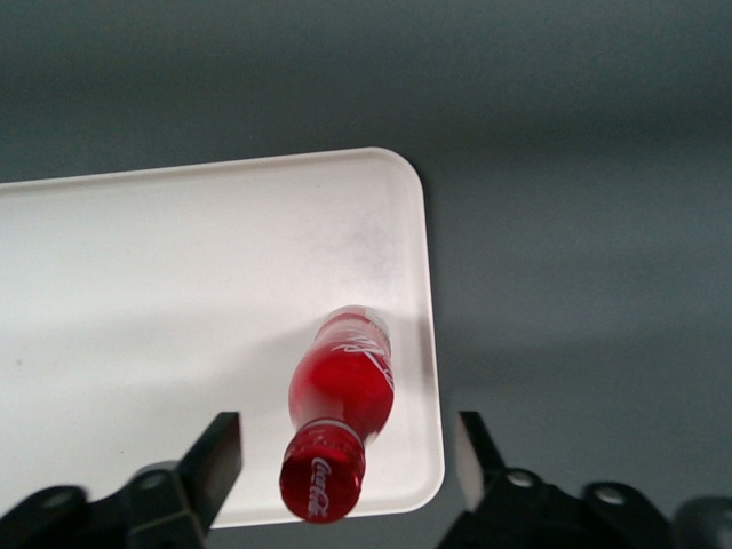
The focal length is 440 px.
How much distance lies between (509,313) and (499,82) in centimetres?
16.3

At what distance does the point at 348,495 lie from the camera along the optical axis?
0.140m

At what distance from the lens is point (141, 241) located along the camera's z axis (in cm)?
31.1

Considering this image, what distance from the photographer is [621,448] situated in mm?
334

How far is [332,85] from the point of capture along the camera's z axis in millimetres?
303

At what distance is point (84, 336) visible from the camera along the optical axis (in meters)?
0.317

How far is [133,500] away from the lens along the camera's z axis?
94mm

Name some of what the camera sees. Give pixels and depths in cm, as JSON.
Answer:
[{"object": "tray", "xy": [173, 297], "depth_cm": 31.5}, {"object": "coke bottle", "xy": [341, 420], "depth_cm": 16.0}]

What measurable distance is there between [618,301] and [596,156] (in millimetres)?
107

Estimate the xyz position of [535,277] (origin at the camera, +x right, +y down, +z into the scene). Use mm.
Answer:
(119, 2, 319)

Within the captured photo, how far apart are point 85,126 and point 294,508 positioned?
0.298 m

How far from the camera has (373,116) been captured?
306 mm

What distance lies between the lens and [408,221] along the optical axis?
31.1 centimetres

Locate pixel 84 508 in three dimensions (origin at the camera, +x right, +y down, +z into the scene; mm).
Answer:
(-63, 51, 96)

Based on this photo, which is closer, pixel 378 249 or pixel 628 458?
pixel 378 249

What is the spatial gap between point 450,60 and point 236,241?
196 mm
